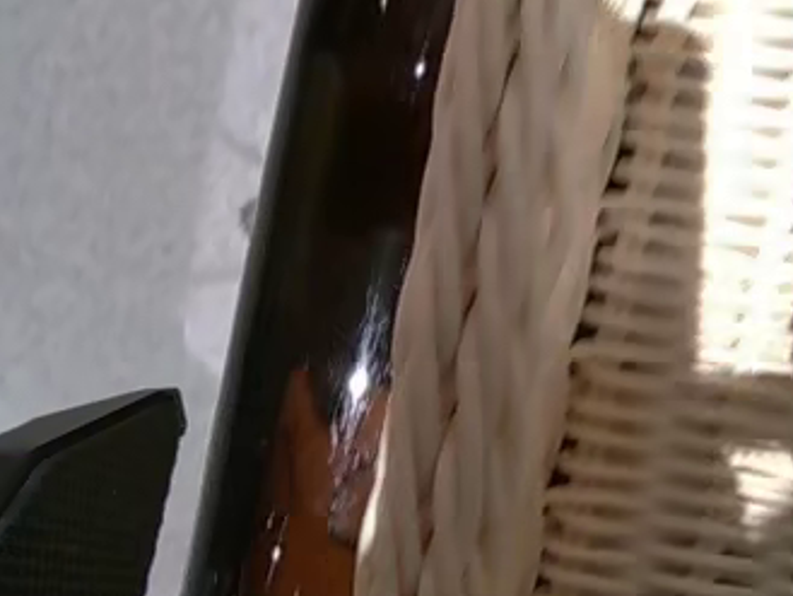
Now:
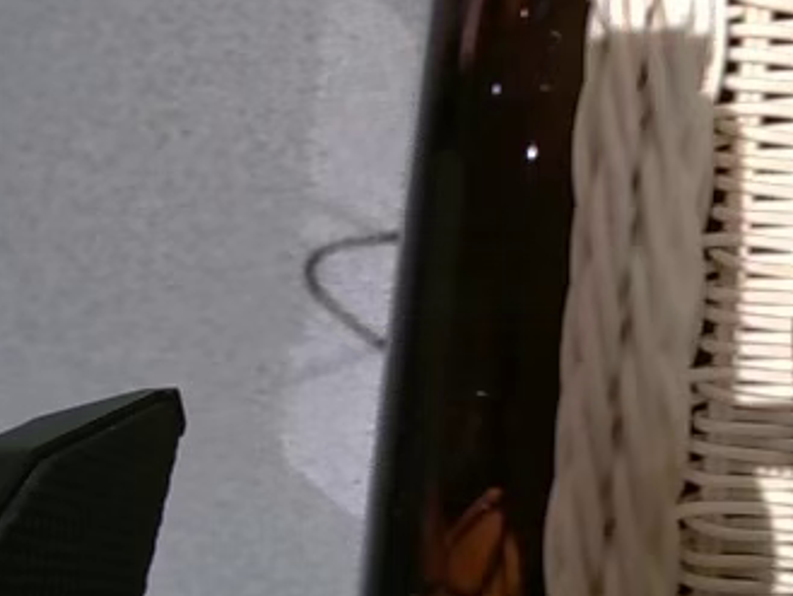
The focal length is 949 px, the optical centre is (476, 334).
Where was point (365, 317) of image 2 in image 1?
hidden
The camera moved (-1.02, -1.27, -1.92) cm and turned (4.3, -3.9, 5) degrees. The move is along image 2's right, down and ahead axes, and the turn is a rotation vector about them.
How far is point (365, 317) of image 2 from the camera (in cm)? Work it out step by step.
In image 1: hidden, so can't triangulate
Depth by eye ≈ 50.4 cm
